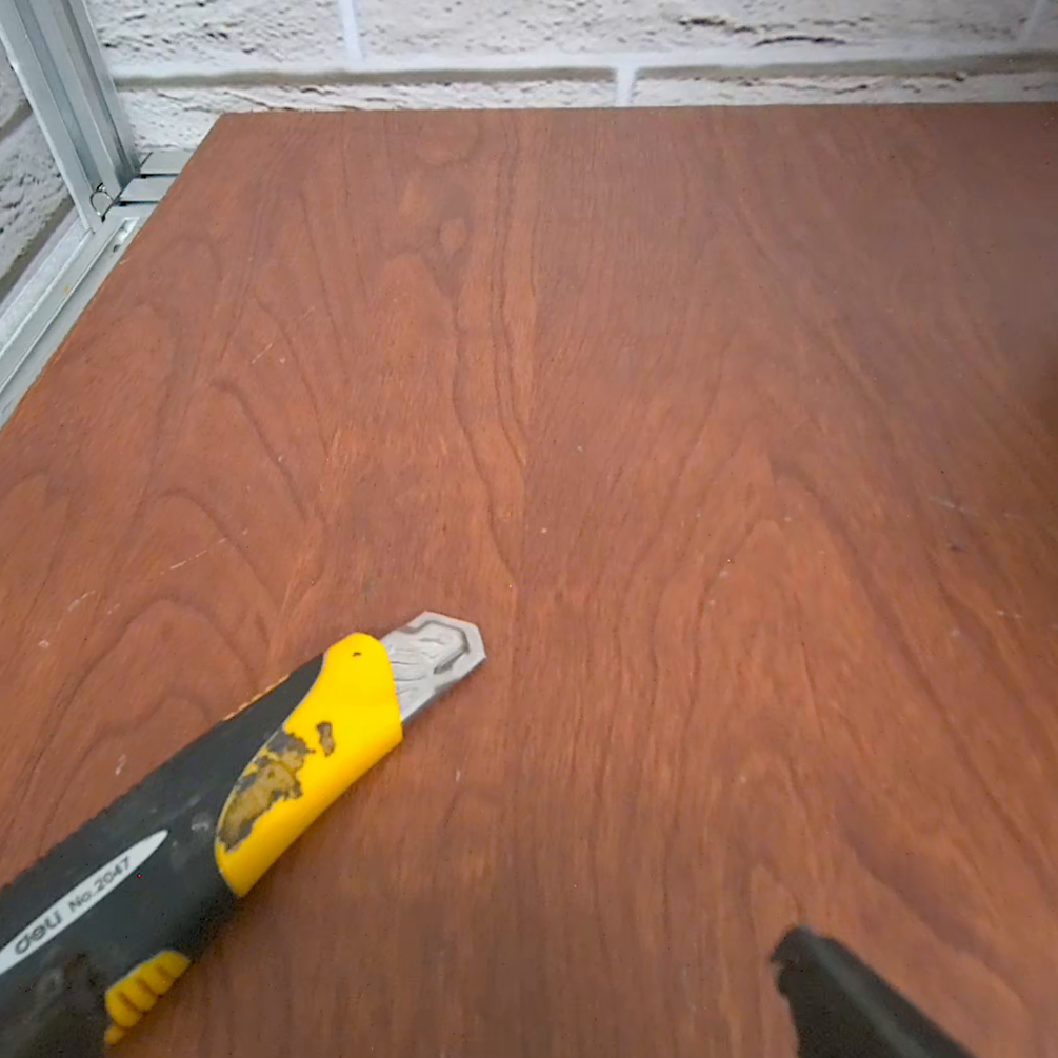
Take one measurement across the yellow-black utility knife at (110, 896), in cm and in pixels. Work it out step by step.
Physical span ≈ 3.5 cm
Edge pixels: (66, 839), (175, 980)
Span in pixels = √((175 − 66)² + (980 − 839)²) = 178 px
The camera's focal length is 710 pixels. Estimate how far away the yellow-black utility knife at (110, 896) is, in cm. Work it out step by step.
Depth = focal length × physical span ÷ span in pixels = 710 × 3.5 ÷ 178 = 14.0 cm
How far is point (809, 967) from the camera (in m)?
0.088
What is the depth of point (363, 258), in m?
0.304
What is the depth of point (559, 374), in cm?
25.0
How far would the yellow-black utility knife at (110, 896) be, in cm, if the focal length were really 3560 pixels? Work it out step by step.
Depth = focal length × physical span ÷ span in pixels = 3560 × 3.5 ÷ 178 = 70.0 cm
